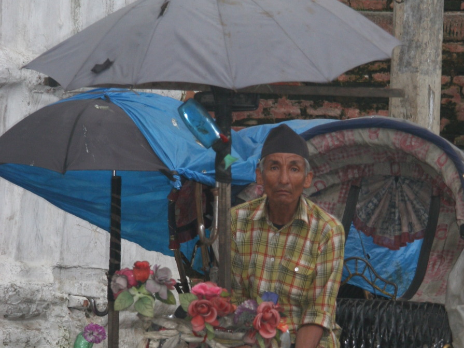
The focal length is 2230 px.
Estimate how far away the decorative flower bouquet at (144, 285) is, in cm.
763.3
